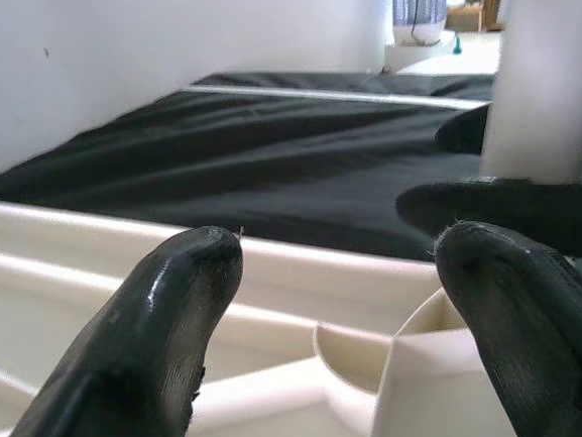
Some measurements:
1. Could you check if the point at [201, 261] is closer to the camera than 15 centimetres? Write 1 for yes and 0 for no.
1
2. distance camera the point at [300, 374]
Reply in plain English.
The depth is 17.1 centimetres.
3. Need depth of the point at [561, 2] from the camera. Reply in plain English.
Its depth is about 12.2 centimetres.
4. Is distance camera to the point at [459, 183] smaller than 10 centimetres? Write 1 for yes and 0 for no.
0
